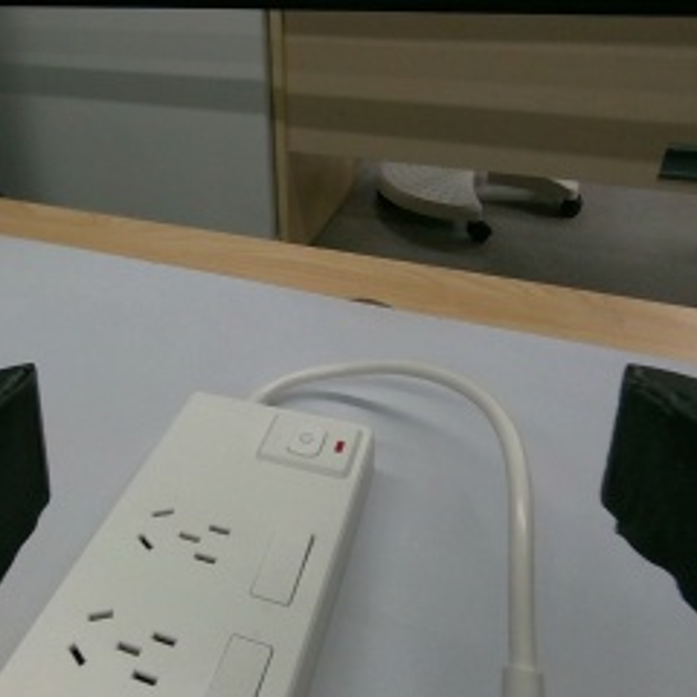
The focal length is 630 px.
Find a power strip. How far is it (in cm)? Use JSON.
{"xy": [187, 611], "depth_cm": 20.1}
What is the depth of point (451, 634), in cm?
21.6
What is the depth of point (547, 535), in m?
0.246
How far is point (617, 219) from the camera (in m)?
1.833
